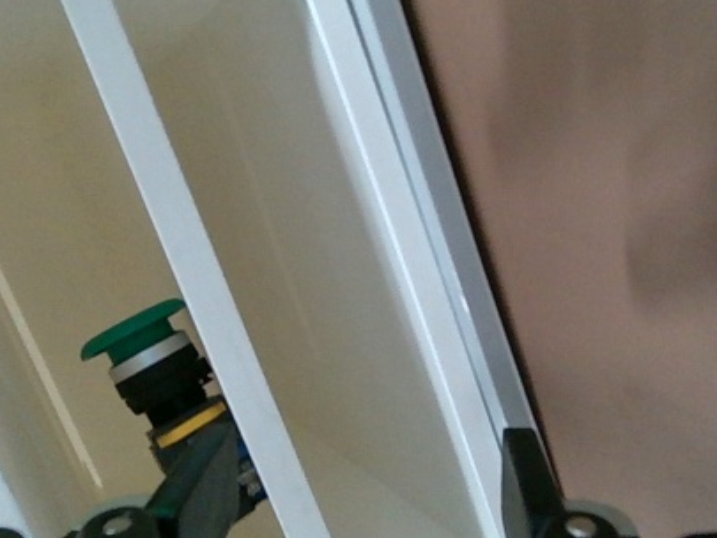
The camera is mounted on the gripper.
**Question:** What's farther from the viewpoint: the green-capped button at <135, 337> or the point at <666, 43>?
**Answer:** The green-capped button at <135, 337>.

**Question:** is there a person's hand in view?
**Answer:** No, no hand visible.

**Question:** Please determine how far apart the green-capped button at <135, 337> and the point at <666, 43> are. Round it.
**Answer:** 0.20 m.

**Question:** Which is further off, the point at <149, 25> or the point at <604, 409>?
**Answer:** The point at <149, 25>.

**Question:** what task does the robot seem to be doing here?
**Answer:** It seems to be handling a push-button switch near a white-edged box or drawer.

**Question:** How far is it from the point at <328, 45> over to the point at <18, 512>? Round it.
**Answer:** 0.15 m.

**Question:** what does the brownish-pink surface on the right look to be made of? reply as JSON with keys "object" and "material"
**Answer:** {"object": "brownish-pink surface on the right", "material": "unclear, smooth and slightly reflective"}

